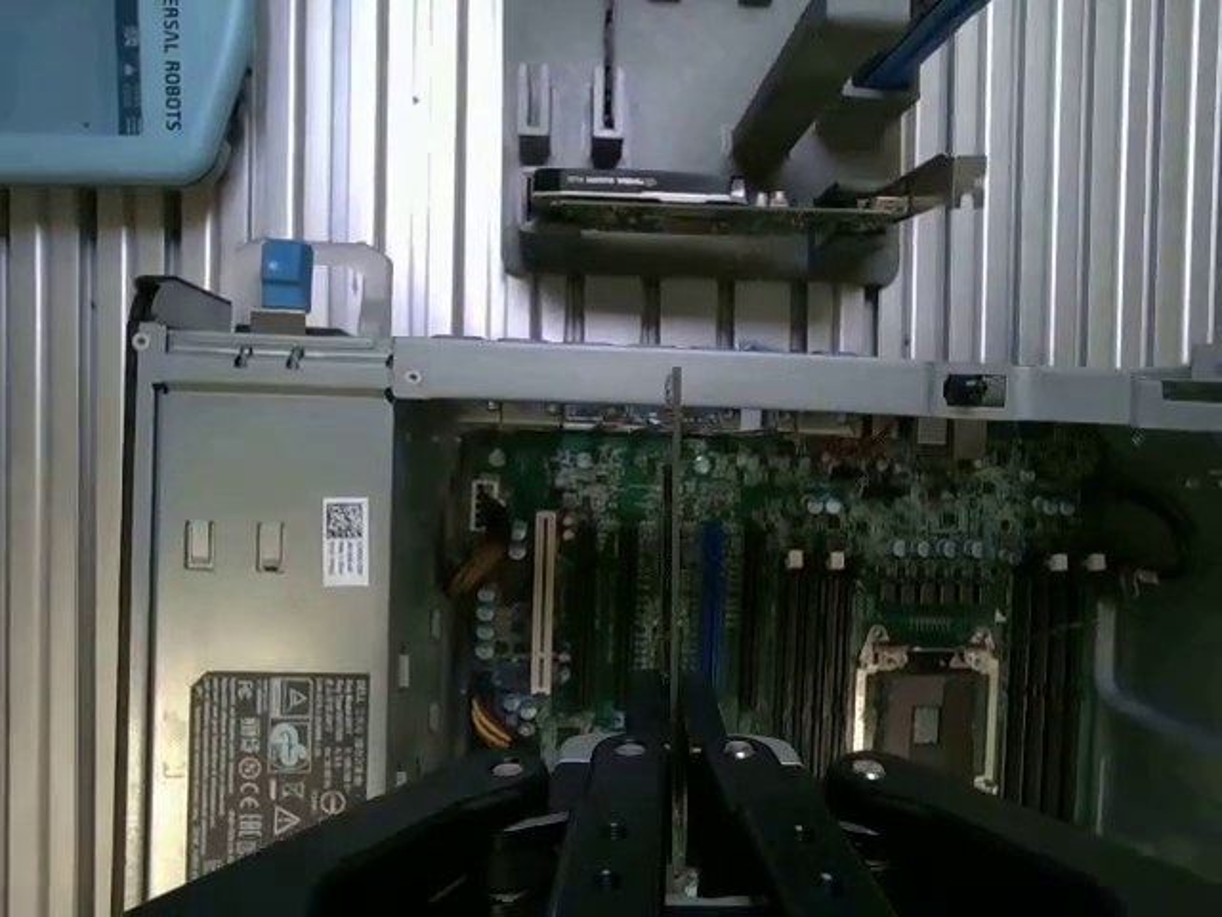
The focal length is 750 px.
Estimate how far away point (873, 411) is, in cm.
22.4
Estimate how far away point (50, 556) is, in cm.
36.8
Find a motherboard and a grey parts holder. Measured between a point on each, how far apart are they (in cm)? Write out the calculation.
Motherboard: pixel (884, 568), depth: about 38.0 cm
Grey parts holder: pixel (711, 86), depth: about 38.2 cm
Difference across the image: about 26.1 cm
Depth difference = 38.2 - 38.0 = 0.2 cm
Total distance = sqrt(difference across the image^2 + depth difference^2) = sqrt(26.1^2 + 0.2^2) = 26.1 cm
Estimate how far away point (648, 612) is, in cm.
37.3
